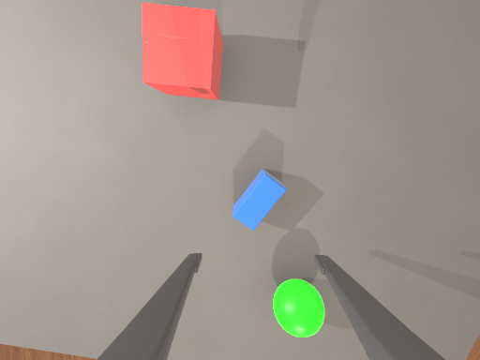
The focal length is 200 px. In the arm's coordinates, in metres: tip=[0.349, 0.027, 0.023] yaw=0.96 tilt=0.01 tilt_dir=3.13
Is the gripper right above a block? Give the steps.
Block: at (258, 199)
Spot straight below the gripper: (253, 212)
Gap right in the image ≈ 0.005 m
Gap up in the image ≈ 0.014 m
Image right, in the arm's axes = (cos(yaw), sin(yaw)) = (cos(0.96), sin(0.96)) = (0.574, 0.819)
Image up, in the arm's axes = (-sin(yaw), cos(yaw)) = (-0.819, 0.574)
Move = gap right · image right + gap up · image up = 0.005 · (0.574, 0.819) + 0.014 · (-0.819, 0.574) = (-0.009, 0.012) m
Goal = tip + move = (0.349, 0.027) + (-0.009, 0.012) = (0.340, 0.039) m
Distance to move = √((-0.009)² + 0.012²) = 0.015 m
Lined up (within 0.02 m)? 0.015 < 0.02, so yes
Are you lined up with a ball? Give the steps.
Ball: at (298, 307)
Spot straight below the gripper: (253, 212)
Gap right in the image ≈ 0.048 m
Gap up in the image ≈ -0.096 m
Image right, in the arm's axes = (cos(yaw), sin(yaw)) = (cos(0.96), sin(0.96)) = (0.574, 0.819)
Image up, in the arm's axes = (-sin(yaw), cos(yaw)) = (-0.819, 0.574)
Move = gap right · image right + gap up · image up = 0.048 · (0.574, 0.819) + (-0.096) · (-0.819, 0.574) = (0.106, -0.016) m
Goal = tip + move = (0.349, 0.027) + (0.106, -0.016) = (0.455, 0.011) m
Distance to move = √(0.106² + (-0.016)²) = 0.107 m
Lined up (within 0.02 m)? 0.107 ≥ 0.02, so no
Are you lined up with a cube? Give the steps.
Cube: at (182, 51)
Spot straight below the gripper: (253, 212)
Gap right in the image ≈ -0.058 m
Gap up in the image ≈ 0.138 m
Image right, in the arm's axes = (cos(yaw), sin(yaw)) = (cos(0.96), sin(0.96)) = (0.574, 0.819)
Image up, in the arm's axes = (-sin(yaw), cos(yaw)) = (-0.819, 0.574)
Move = gap right · image right + gap up · image up = -0.058 · (0.574, 0.819) + 0.138 · (-0.819, 0.574) = (-0.146, 0.032) m
Goal = tip + move = (0.349, 0.027) + (-0.146, 0.032) = (0.203, 0.059) m
Distance to move = √((-0.146)² + 0.032²) = 0.149 m
Lined up (within 0.02 m)? 0.149 ≥ 0.02, so no
